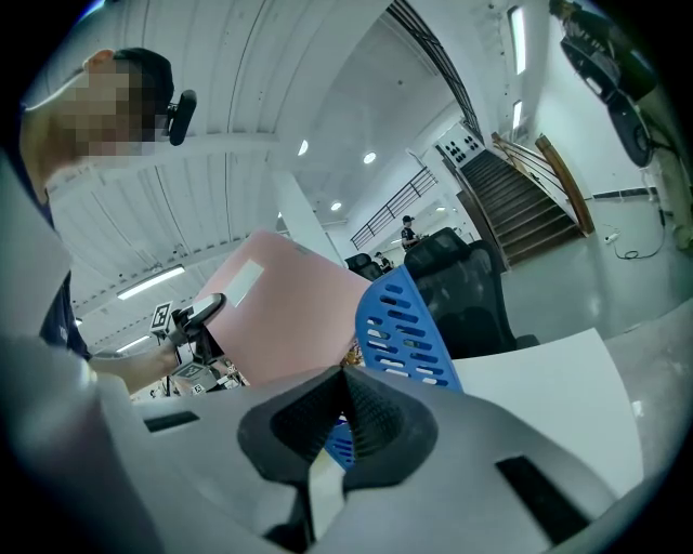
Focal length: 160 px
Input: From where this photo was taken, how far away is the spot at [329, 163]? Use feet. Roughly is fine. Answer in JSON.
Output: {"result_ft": 15}
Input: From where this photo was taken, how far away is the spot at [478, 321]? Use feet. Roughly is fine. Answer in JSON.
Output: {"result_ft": 2}
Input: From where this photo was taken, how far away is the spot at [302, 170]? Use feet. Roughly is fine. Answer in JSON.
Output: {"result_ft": 14}
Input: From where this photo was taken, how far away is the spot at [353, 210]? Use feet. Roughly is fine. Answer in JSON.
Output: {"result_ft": 24}
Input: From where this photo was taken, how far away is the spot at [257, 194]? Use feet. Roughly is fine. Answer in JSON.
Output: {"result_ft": 6}
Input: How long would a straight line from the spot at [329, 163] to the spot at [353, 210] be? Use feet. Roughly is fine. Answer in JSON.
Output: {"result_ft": 9}
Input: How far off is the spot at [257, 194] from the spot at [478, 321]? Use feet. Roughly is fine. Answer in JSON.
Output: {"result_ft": 9}
